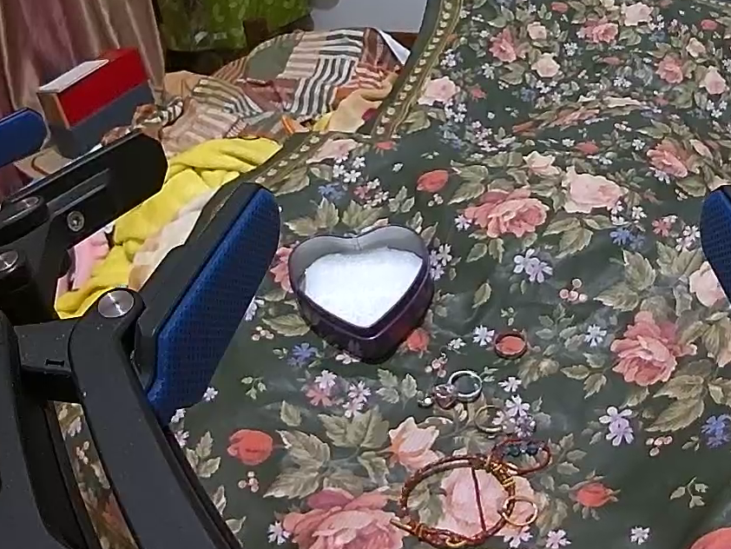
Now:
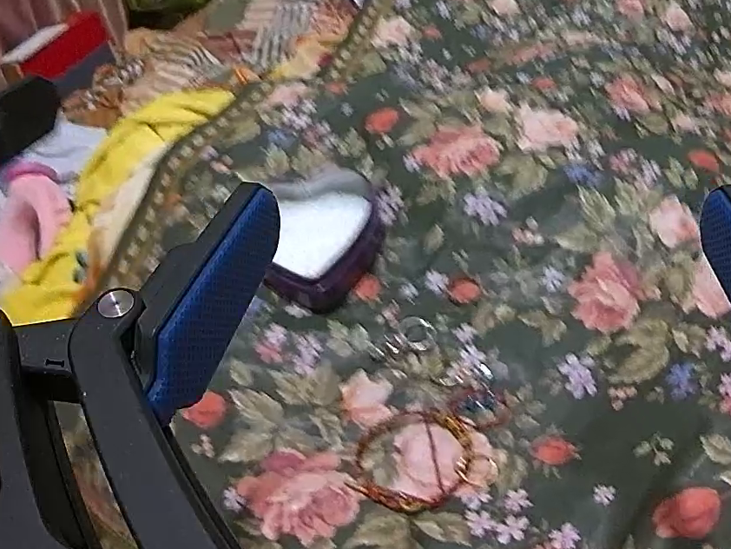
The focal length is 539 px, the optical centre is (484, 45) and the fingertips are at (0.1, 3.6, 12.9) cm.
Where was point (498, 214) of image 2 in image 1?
[545, 274]
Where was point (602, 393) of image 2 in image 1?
[639, 442]
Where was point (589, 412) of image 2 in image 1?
[628, 459]
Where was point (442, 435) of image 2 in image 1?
[486, 479]
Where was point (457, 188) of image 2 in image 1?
[505, 248]
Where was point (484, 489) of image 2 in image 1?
[525, 529]
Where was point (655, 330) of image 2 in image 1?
[691, 384]
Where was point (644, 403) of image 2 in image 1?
[680, 451]
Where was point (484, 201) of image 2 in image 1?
[531, 260]
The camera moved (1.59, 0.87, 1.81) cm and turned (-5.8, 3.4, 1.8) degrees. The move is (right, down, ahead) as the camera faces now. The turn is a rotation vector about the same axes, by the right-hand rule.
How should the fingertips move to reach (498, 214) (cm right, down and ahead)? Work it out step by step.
Match in image 1: (545, 274)
Lens distortion: too large to triangulate
Depth: about 34.7 cm
Right of the camera: about 1.0 cm
Down from the camera: about 11.3 cm
From the fingertips = (right, down, depth) - fingertips = (1.0, 11.3, 34.7) - (0.1, 3.6, 12.9) = (0.9, 7.7, 21.8) cm
Would closing now pinch that exact spot? no
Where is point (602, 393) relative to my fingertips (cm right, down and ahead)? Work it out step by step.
Match in image 1: (639, 442)
Lens distortion: too large to triangulate
Depth: about 23.6 cm
Right of the camera: about 6.2 cm
Down from the camera: about 18.4 cm
From the fingertips = (right, down, depth) - fingertips = (6.2, 18.4, 23.6) - (0.1, 3.6, 12.9) = (6.1, 14.8, 10.7) cm
Would closing now pinch that exact spot? no
